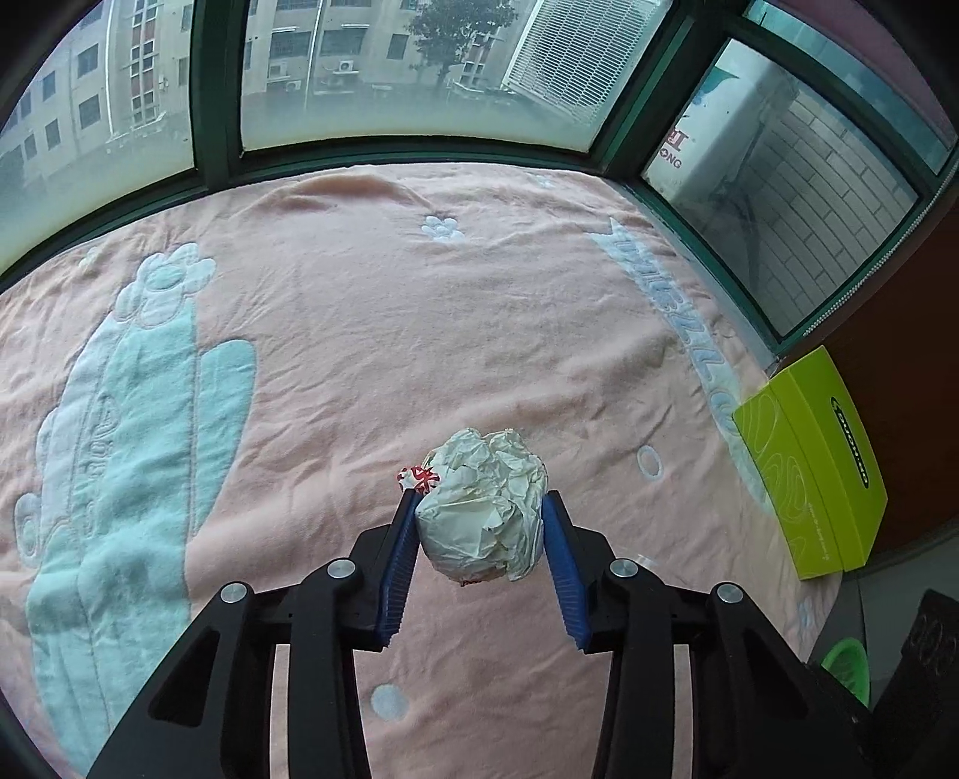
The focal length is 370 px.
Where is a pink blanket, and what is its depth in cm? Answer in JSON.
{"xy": [359, 328], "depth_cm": 23.8}
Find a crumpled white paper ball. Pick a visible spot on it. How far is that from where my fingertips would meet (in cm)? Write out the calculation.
Where the fingertips would meet: pixel (477, 504), depth ~ 13.1 cm
Crumpled white paper ball: pixel (485, 510), depth ~ 10.8 cm
Forward = object depth - fingertip depth = 10.8 - 13.1 = -2.3 cm
Right of the fingertips ~ 0.2 cm
Down from the fingertips ~ -0.4 cm
Straight-line distance = sqrt(forward**2 + right**2 + down**2) = sqrt((-2.3)**2 + 0.2**2 + (-0.4)**2) = 2.3 cm
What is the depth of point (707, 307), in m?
0.399
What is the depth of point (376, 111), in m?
0.329
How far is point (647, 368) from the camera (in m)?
0.301
